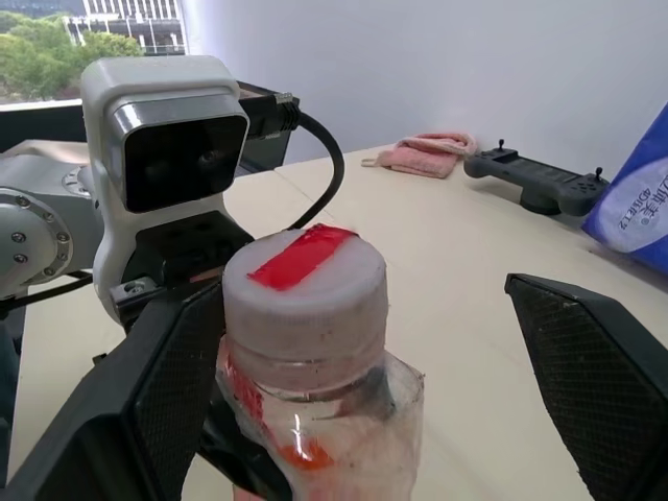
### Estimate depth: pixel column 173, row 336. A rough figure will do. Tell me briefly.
About 7 centimeters from the camera.

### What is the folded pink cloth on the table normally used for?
Wiping or drying things

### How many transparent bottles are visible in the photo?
One

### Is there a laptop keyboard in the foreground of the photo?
No, there is no laptop keyboard in the foreground.

